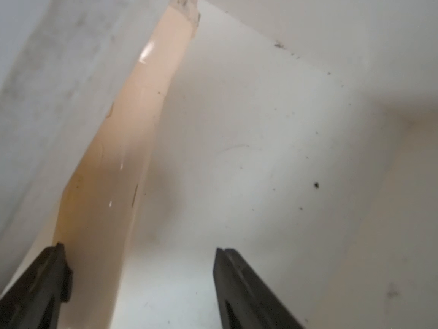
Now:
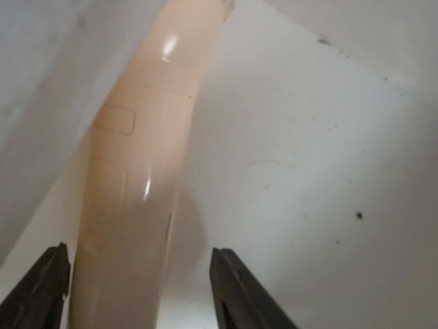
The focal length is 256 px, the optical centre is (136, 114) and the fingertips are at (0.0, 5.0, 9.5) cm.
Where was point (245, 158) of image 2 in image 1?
[222, 145]
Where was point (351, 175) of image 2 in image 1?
[308, 153]
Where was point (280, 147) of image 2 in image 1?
[249, 133]
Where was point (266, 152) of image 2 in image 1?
[238, 139]
